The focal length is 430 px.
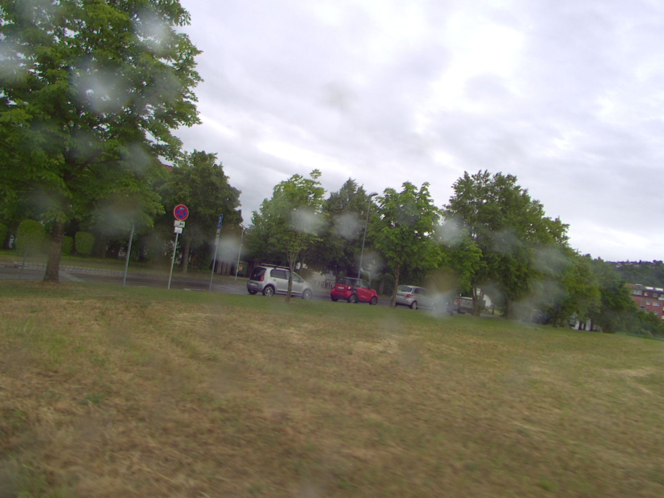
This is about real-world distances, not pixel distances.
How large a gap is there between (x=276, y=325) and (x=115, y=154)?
6.49m

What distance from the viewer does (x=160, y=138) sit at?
1198cm

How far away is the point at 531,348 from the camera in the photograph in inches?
552

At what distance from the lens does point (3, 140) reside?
453 inches

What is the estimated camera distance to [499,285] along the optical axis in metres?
31.7

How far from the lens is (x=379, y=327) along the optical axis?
13.7 m

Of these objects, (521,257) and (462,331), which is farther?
(521,257)

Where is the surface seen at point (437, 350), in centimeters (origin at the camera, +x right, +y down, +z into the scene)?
(249, 231, 1018)

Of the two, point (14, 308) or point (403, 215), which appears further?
point (403, 215)

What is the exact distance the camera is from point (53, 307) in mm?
8661

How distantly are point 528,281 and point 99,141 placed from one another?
26887 mm

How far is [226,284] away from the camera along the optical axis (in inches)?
1045

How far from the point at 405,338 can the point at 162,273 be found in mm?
18011

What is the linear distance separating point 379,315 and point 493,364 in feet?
31.2

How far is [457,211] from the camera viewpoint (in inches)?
1233

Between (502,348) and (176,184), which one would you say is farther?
(176,184)

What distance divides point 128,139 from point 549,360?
41.8ft

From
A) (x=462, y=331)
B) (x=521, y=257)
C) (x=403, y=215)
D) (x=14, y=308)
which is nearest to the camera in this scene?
(x=14, y=308)

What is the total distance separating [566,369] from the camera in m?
10.6

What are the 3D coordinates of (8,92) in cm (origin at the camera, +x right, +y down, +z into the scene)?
(-782, -364, 1055)

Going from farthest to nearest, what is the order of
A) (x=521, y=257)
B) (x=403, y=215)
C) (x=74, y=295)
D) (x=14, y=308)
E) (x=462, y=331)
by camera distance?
(x=521, y=257), (x=403, y=215), (x=462, y=331), (x=74, y=295), (x=14, y=308)

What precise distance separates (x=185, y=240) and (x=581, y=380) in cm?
2744

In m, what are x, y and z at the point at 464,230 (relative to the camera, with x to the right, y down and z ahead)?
(8.55, -1.15, 28.19)
